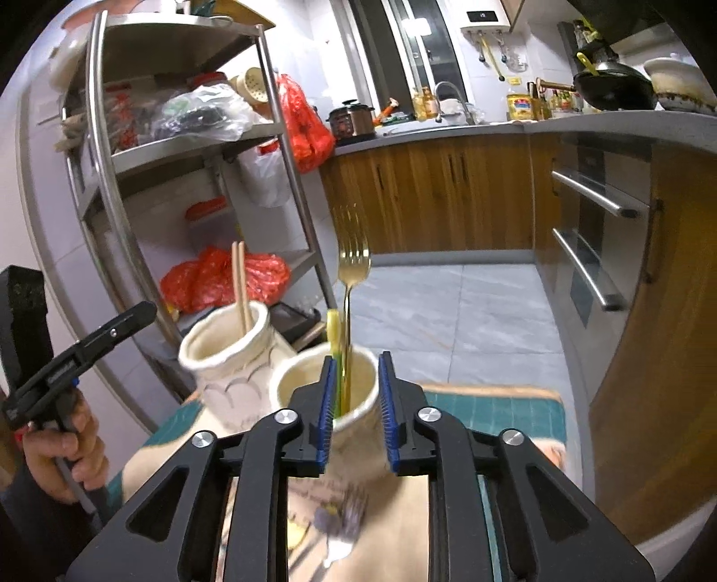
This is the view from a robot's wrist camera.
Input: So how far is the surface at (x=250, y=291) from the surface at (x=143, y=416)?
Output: Roughly 22.9 in in a straight line.
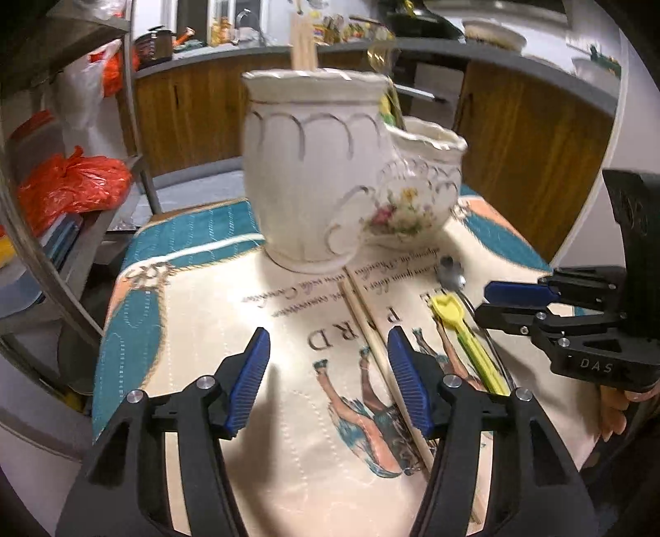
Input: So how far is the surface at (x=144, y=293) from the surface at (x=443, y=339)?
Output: Roughly 8.5 in in a straight line.
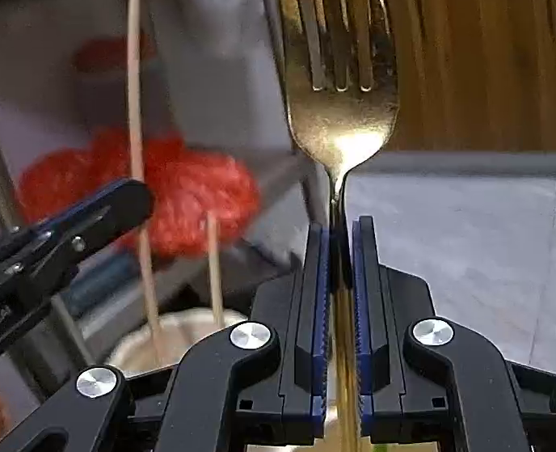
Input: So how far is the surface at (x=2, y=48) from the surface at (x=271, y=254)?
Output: Roughly 26.5 in in a straight line.
